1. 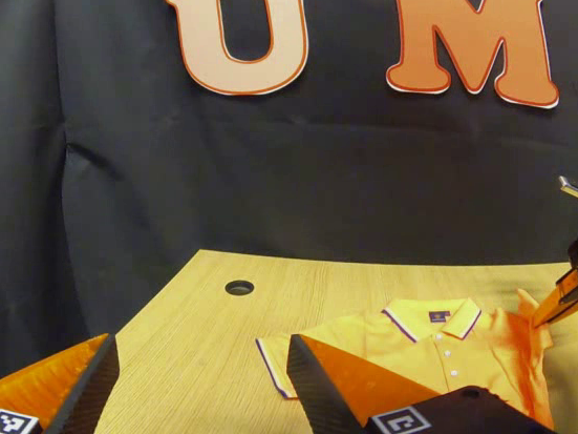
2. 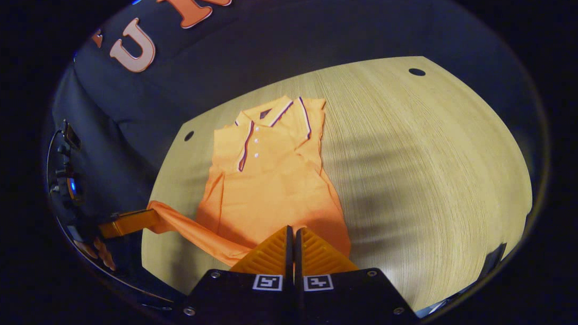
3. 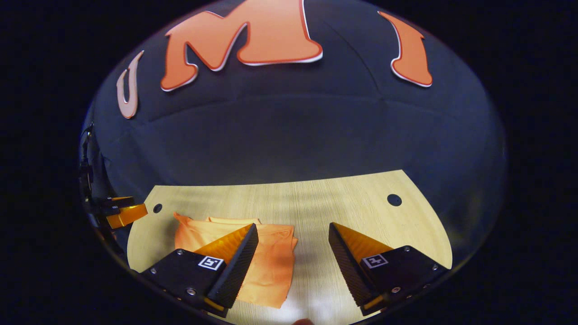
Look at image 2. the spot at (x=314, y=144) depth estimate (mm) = 305
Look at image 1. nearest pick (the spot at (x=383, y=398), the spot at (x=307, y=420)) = spot at (x=383, y=398)
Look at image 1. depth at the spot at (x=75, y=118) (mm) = 592
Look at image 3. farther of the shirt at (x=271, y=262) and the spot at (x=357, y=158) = spot at (x=357, y=158)
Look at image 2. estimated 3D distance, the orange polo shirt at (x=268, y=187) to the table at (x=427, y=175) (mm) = 259
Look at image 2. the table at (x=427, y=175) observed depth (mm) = 192
